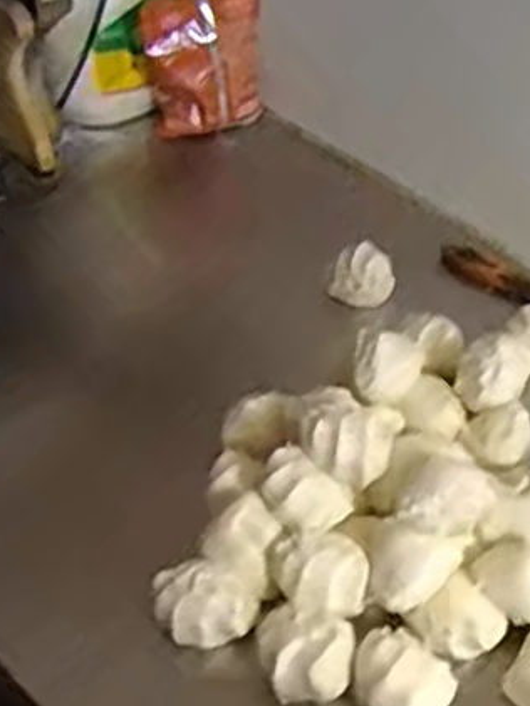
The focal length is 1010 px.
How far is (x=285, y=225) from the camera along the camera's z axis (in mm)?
1225

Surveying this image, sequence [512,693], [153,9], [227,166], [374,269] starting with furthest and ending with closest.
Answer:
1. [227,166]
2. [153,9]
3. [374,269]
4. [512,693]

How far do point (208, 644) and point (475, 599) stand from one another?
0.586 ft

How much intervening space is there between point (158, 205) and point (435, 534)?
25.37 inches

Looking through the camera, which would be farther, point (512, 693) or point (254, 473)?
point (254, 473)

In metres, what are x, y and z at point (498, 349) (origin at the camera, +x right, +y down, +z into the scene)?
(0.180, -0.003, 0.764)

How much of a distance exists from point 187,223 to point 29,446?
323mm

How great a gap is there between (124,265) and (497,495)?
631 millimetres

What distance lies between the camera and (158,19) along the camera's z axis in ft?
3.465

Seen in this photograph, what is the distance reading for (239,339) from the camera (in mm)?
1283

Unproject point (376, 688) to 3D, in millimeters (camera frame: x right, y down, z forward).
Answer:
(69, 206, 610)

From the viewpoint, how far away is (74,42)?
1.024 meters

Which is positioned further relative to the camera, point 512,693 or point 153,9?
point 153,9

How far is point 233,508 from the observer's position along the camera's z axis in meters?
0.675

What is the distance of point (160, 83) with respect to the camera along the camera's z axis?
1103 mm

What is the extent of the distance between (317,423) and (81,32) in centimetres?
53.0

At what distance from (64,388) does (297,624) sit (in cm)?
65.1

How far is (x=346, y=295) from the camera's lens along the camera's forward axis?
0.913m

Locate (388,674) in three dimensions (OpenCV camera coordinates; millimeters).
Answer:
(76, 197, 608)

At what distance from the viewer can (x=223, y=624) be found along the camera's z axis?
65.9cm

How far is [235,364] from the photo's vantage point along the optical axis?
129.5cm

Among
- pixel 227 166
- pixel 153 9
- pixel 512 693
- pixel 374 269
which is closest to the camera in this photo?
pixel 512 693

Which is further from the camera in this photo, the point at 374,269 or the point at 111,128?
the point at 111,128
